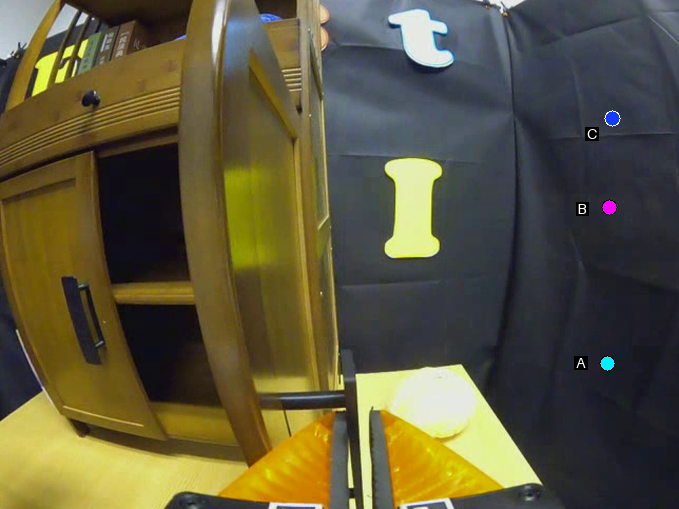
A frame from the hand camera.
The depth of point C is 58.9 centimeters.
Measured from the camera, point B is 65.1 centimeters away.
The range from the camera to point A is 63.9 centimeters.
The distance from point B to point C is 26.7 centimeters.
